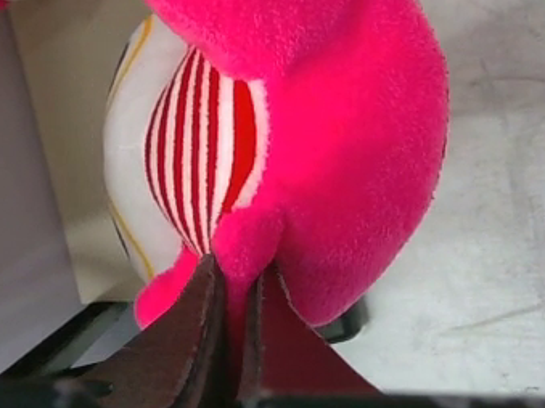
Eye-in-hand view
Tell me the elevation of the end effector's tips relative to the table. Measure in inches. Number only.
5.7
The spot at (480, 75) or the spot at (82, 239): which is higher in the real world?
spot at (82, 239)
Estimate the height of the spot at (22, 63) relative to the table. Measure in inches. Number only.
1.0
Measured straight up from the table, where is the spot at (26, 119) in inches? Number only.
1.2
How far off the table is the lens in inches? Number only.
9.6
